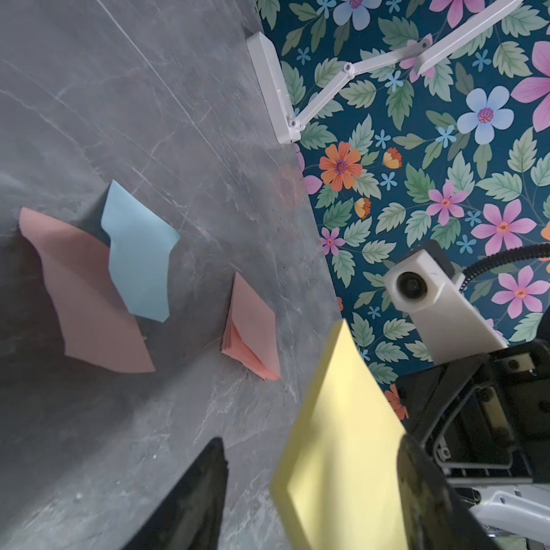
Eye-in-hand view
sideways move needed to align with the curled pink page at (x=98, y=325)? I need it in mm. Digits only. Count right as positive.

-110

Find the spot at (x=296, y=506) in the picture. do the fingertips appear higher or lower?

higher

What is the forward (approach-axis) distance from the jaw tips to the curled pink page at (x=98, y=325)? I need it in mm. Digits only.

65

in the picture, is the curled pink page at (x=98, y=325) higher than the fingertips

yes

